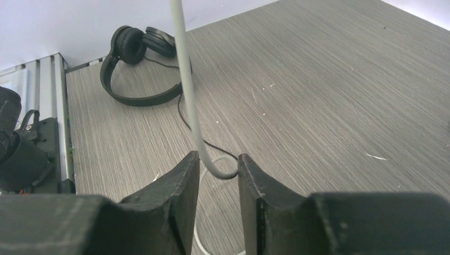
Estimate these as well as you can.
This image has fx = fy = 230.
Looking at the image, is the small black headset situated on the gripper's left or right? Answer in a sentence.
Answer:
With respect to the fingers, the small black headset is located on the left.
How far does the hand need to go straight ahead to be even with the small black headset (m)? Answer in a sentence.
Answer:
Along the tool axis, the small black headset sits beyond the tool tip by 0.312 metres.
